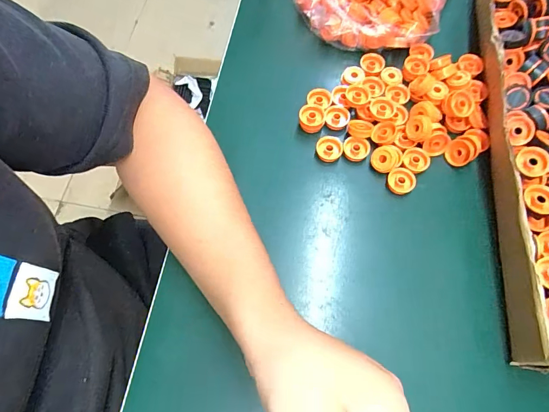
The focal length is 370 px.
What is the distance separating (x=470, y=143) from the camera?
346 millimetres

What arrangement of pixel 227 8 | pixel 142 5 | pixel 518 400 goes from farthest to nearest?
1. pixel 142 5
2. pixel 227 8
3. pixel 518 400

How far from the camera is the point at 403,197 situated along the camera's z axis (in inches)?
13.92

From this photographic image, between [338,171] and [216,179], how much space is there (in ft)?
0.447

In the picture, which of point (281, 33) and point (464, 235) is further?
point (281, 33)

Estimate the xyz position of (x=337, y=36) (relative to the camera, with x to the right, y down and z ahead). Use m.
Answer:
(0.068, -0.183, 0.394)

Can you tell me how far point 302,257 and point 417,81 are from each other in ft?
0.713

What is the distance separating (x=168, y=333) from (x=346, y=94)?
0.285m

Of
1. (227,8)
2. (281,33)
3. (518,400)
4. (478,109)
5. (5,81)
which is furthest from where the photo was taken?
(227,8)

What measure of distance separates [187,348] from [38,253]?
136mm

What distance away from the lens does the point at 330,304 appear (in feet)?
1.041

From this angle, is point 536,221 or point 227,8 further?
point 227,8

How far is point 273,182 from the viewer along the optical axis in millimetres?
368

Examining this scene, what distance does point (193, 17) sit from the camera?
148.9cm

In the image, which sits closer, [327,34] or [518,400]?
[518,400]

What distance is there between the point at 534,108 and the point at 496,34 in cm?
8.1

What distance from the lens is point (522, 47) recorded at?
0.351 meters

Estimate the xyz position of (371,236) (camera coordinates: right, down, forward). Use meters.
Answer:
(0.090, 0.028, 0.340)

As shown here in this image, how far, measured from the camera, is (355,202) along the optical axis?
0.351m

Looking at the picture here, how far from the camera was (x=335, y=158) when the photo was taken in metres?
0.362

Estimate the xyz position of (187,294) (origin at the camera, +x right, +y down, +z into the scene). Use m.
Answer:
(-0.075, 0.076, 0.313)

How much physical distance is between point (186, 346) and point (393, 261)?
195mm

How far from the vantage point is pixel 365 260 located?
0.331m
